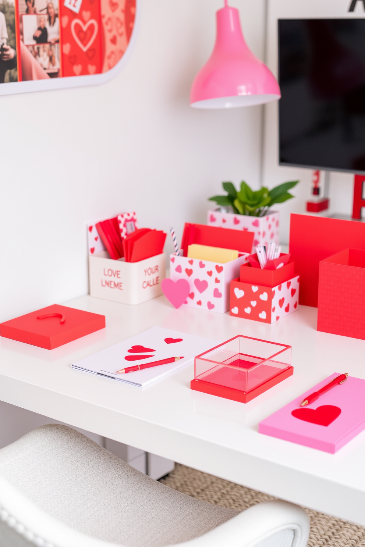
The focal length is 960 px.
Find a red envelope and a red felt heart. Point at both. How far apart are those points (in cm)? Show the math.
Red envelope: pixel (216, 238), depth ~ 232.3 cm
Red felt heart: pixel (318, 414), depth ~ 163.6 cm
Gap across the image ~ 35.9 cm
Depth gap = 232.3 - 163.6 = 68.7 cm
Straight-line distance = sqrt(gap across the image**2 + depth gap**2) = sqrt(35.9**2 + 68.7**2) = 77.5 cm
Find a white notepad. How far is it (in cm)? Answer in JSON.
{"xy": [155, 353], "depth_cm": 189.9}
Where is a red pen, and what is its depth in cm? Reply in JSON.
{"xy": [148, 365], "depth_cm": 183.4}
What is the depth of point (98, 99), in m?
2.248
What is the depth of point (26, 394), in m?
1.806
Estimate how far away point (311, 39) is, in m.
2.567
